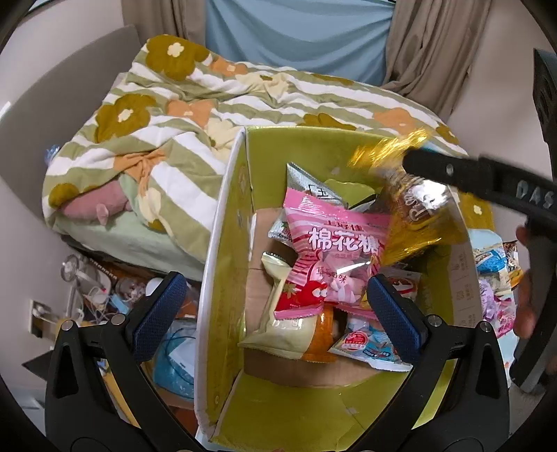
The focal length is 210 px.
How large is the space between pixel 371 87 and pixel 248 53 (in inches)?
32.04

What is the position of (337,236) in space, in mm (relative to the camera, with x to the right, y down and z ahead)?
(50, 18, 174)

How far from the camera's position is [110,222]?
514 millimetres

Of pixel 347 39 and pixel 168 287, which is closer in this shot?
pixel 168 287

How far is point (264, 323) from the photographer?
19.7cm

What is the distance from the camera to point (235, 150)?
21.4 cm

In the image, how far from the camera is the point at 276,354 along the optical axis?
0.642ft

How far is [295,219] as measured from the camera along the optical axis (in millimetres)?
185

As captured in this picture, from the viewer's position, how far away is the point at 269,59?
1.144m

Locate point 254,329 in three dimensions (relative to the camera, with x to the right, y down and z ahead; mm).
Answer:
(-29, 139, 235)

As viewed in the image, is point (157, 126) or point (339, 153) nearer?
point (339, 153)

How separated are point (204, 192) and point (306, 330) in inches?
16.42

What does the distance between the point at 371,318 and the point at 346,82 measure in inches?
45.84

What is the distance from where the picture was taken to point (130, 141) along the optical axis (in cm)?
52.1

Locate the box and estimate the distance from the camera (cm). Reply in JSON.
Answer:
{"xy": [223, 223], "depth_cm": 17.6}

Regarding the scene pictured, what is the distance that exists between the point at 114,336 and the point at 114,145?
0.671 metres

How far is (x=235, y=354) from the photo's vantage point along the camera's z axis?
7.46 inches

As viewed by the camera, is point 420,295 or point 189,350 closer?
point 420,295
